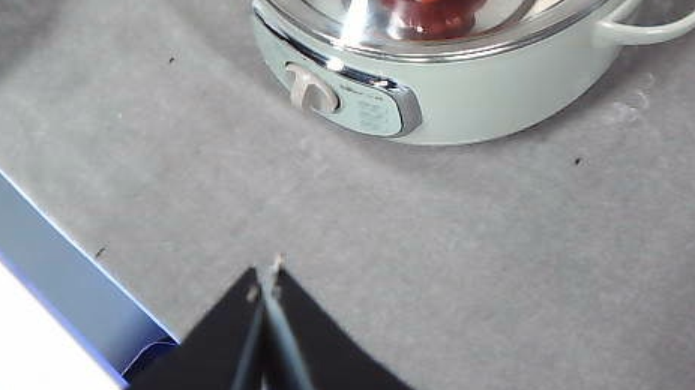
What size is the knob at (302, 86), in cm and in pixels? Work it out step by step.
Real size ≈ 3.8 cm
Edge pixels: (285, 69), (330, 113)
Size in the image = √((330 - 285)² + (113 - 69)²) = 63 px
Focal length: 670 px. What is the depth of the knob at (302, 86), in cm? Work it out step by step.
Distance from the camera = focal length · real size / size in the image = 670 · 3.8 / 63 = 40.4 cm
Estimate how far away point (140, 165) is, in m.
0.51
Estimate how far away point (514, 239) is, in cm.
42.6
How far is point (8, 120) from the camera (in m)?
0.55
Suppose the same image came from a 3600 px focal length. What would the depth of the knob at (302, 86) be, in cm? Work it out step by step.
Distance from the camera = focal length · real size / size in the image = 3600 · 3.8 / 63 = 217.1 cm
